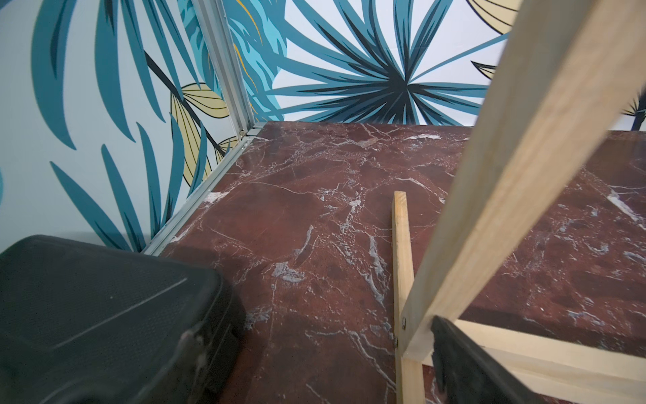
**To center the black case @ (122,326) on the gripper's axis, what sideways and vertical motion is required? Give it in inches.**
left: 4.4; down: 1.0

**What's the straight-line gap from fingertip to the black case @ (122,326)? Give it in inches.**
4.5

